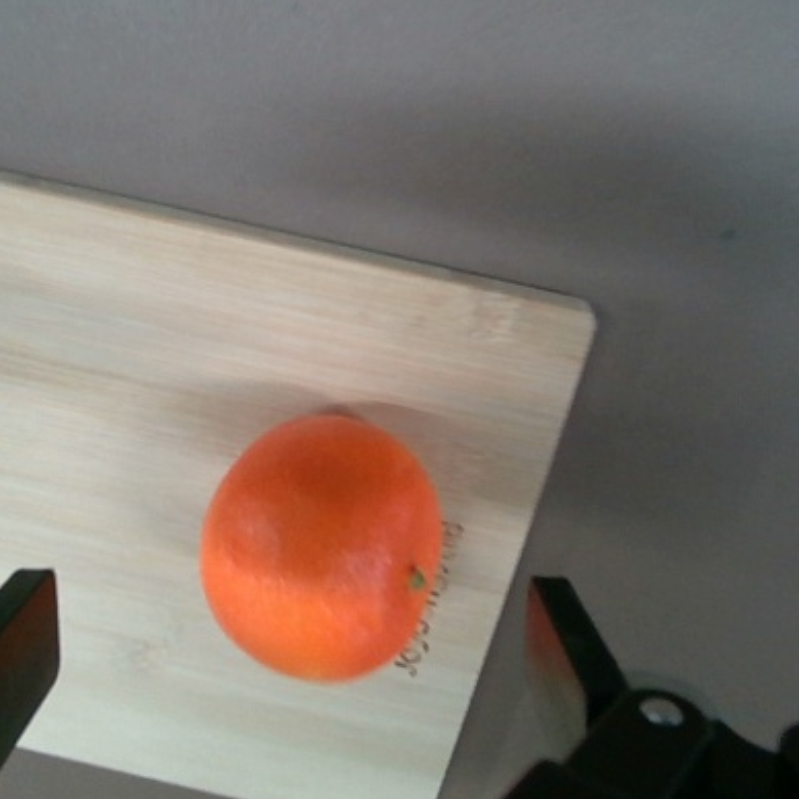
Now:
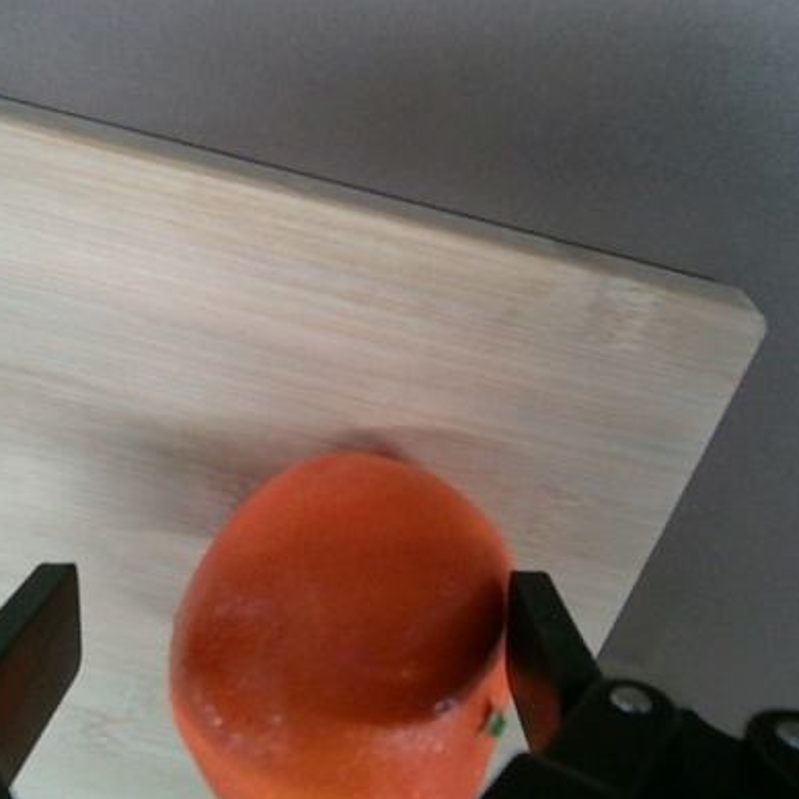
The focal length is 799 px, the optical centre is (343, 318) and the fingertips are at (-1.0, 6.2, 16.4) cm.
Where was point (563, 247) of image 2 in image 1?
[453, 272]
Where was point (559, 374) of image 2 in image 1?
[458, 361]
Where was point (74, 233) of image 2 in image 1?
[127, 273]
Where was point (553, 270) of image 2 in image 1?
[446, 288]
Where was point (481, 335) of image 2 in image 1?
[401, 335]
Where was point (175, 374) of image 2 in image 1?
[194, 370]
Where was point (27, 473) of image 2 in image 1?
[92, 447]
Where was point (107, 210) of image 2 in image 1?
[148, 257]
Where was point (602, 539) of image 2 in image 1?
[503, 484]
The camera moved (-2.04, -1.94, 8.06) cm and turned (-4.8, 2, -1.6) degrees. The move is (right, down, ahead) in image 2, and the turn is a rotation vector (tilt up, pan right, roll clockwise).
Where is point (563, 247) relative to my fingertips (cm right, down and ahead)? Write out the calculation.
Same point in image 1: (453, 272)
Lens distortion: small
Corrected for the turn = (453, 272) rotated by (4.8, -2, 1.6) degrees = (428, 207)
Disparity in x = 428 − 563 = -135 px
Pixels from centre = 428 − 343 = 85 px
Depth = (focal length × move right − pixels from centre × move ahead) / disparity = (799 × (-2.04) − 85 × 8.06) / (-135) = (-1629.96 − 685.1) / (-135) = -2315.06 / (-135) = 17.1 cm
Right of the camera = (x − centre x) × depth / focal length = (563 − 343) × 17.1 / 799 = 4.7 cm
Down from the camera = (y − centre y) × depth / focal length = (247 − 318) × 17.1 / 799 = -1.5 cm
Offset = (right, down, depth) − fingertips = (4.7, -1.5, 17.1) − (-1.0, 6.2, 16.4) = (5.7, -7.7, 0.7) cm
Is that point where the fingertips would close? no
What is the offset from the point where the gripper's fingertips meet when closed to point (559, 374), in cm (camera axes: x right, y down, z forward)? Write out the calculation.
Same point in image 1: (458, 361)
Lens distortion: small
Corrected for the turn = (458, 361) rotated by (4.8, -2, 1.6) degrees = (429, 297)
Disparity in x = 429 − 559 = -130 px
Pixels from centre = 429 − 343 = 86 px
Depth = (focal length × move right − pixels from centre × move ahead) / disparity = (799 × (-2.04) − 86 × 8.06) / (-130) = (-1629.96 − 693.16) / (-130) = -2323.12 / (-130) = 17.9 cm
Right of the camera = (x − centre x) × depth / focal length = (559 − 343) × 17.9 / 799 = 4.8 cm
Down from the camera = (y − centre y) × depth / focal length = (374 − 318) × 17.9 / 799 = 1.3 cm
Offset = (right, down, depth) − fingertips = (4.8, 1.3, 17.9) − (-1.0, 6.2, 16.4) = (5.8, -4.9, 1.5) cm
Is that point where the fingertips would close? no
